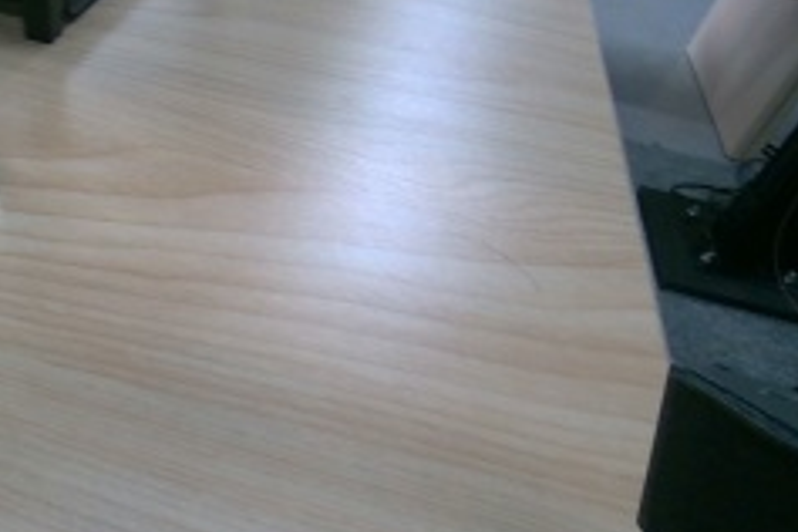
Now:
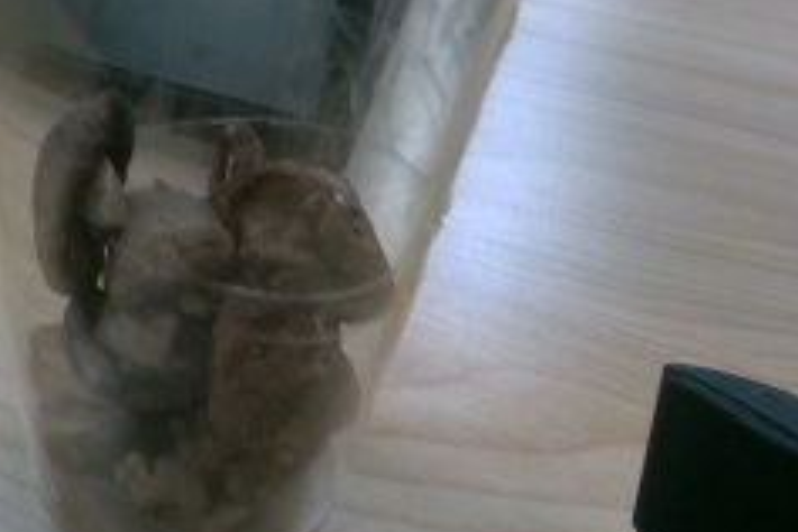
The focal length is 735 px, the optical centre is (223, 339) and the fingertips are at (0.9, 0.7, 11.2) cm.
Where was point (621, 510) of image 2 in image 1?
[209, 229]
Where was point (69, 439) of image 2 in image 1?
out of view
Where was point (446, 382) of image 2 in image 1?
[97, 155]
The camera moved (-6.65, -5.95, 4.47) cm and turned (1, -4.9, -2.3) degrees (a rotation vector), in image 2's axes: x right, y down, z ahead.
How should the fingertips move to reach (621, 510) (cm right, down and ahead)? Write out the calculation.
Match in image 1: (209, 229)
Lens distortion: small
Without the rotation = (209, 229) rotated by (-1, 4.9, 2.3) degrees = (276, 243)
Shift in x = 276 - 621 = -345 px
Pixels from centre = 276 - 223 = 53 px
Depth = (focal length * move right - pixels from centre * move ahead) / shift = (735 * (-6.65) - 53 * 4.47) / (-345) = (-4887.75 - 236.91) / (-345) = -5124.66 / (-345) = 14.9 cm
Right of the camera = (x - centre x) * depth / focal length = (621 - 223) * 14.9 / 735 = 8.1 cm
Down from the camera = (y - centre y) * depth / focal length = (510 - 339) * 14.9 / 735 = 3.5 cm
Offset = (right, down, depth) - fingertips = (8.1, 3.5, 14.9) - (0.9, 0.7, 11.2) = (7.2, 2.8, 3.7) cm
Between the fingers? no
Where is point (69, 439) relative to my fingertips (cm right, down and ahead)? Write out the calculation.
Match in image 1: out of view, so can't triangulate
Estimated depth ~ 12.0 cm
Right of the camera = (x - centre x) * depth / focal length = (69 - 223) * 12.0 / 735 = -2.5 cm
Down from the camera = (y - centre y) * depth / focal length = (439 - 339) * 12.0 / 735 = 1.6 cm
Offset = (right, down, depth) - fingertips = (-2.5, 1.6, 12.0) - (0.9, 0.7, 11.2) = (-3.4, 0.9, 0.8) cm
Between the fingers? maybe
